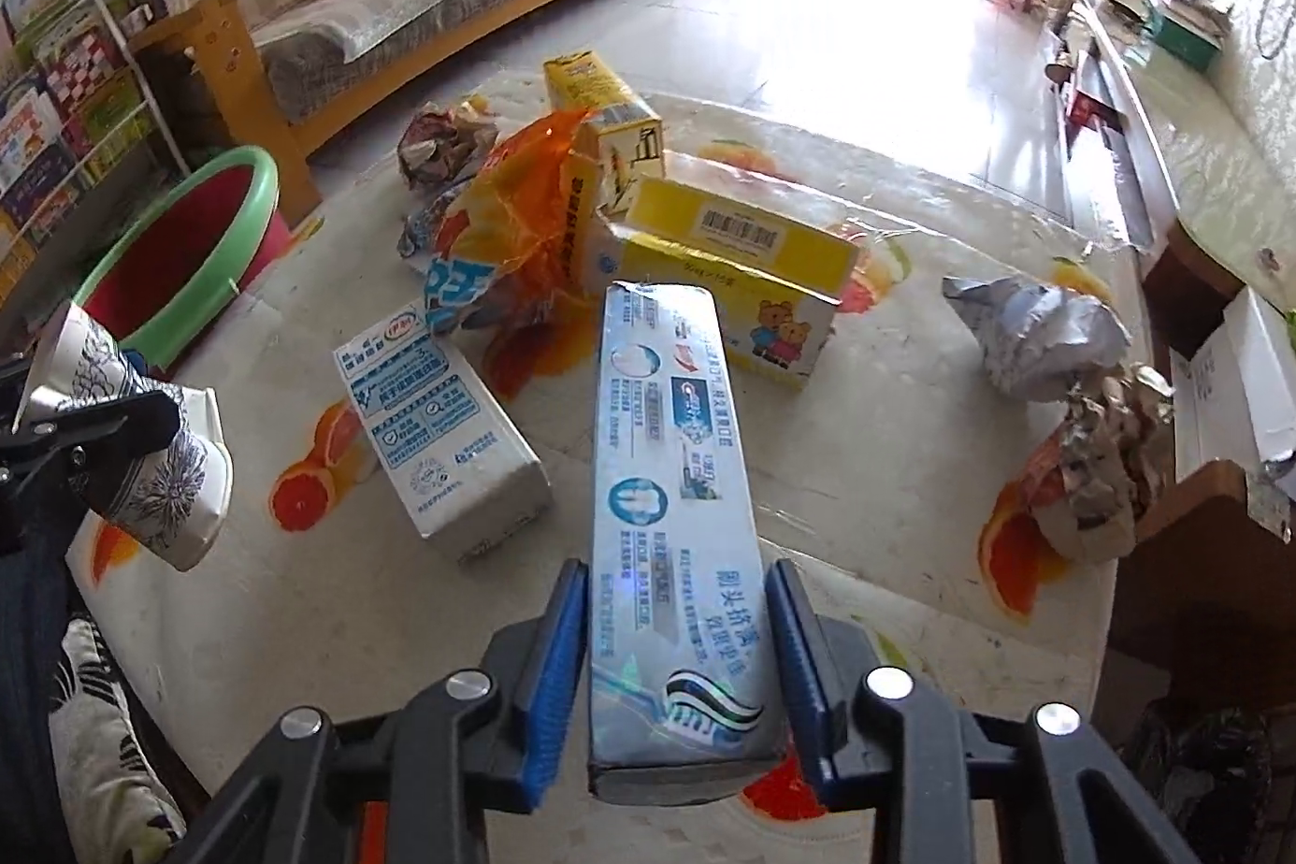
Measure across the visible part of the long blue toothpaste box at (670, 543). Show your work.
Real size ≈ 3.4 cm
Edges: (591, 543), (758, 543)
Size in pixels = 758 - 591 = 167 px
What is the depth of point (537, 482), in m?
0.212
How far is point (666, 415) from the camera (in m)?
0.139
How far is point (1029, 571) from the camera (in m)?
0.210
